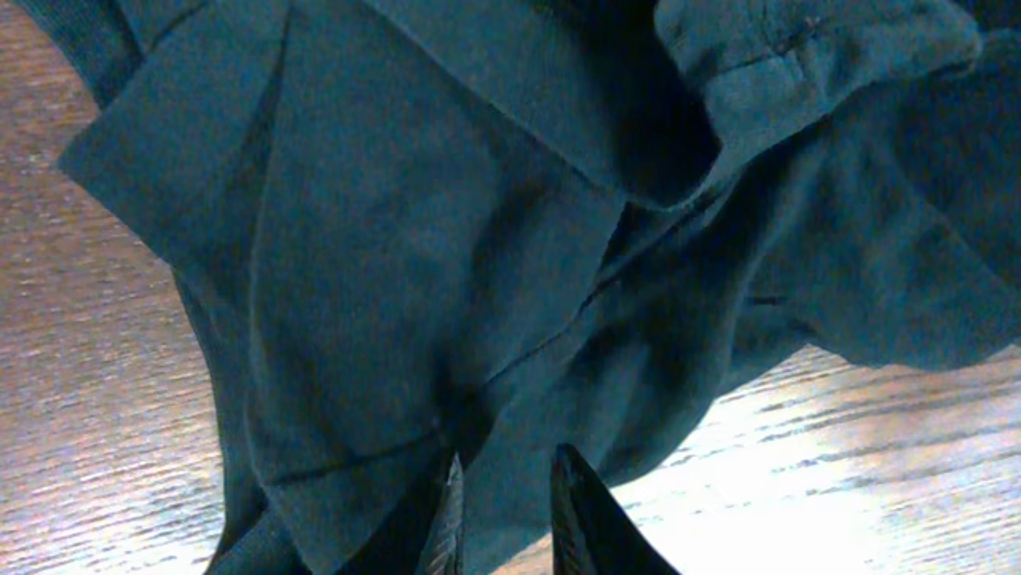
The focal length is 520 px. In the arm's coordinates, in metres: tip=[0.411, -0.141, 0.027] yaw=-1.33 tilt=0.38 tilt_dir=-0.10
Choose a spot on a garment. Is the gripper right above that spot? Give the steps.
Garment: at (501, 249)
Where the gripper would land: (490, 415)
Error right in the image ≈ 0.002 m
Error up in the image ≈ 0.040 m
Image right, in the arm's axes = (cos(yaw), sin(yaw)) = (cos(-1.33), sin(-1.33)) = (0.238, -0.971)
Image up, in the arm's axes = (-sin(yaw), cos(yaw)) = (0.971, 0.238)
Move = error right · image right + error up · image up = 0.002 · (0.238, -0.971) + 0.040 · (0.971, 0.238) = (0.039, 0.008) m
New position = tip + move = (0.411, -0.141) + (0.039, 0.008) = (0.450, -0.133) m
Length of the move = √(0.039² + 0.008²) = 0.040 m
Lined up (within 0.02 m)? 0.040 ≥ 0.02, so no
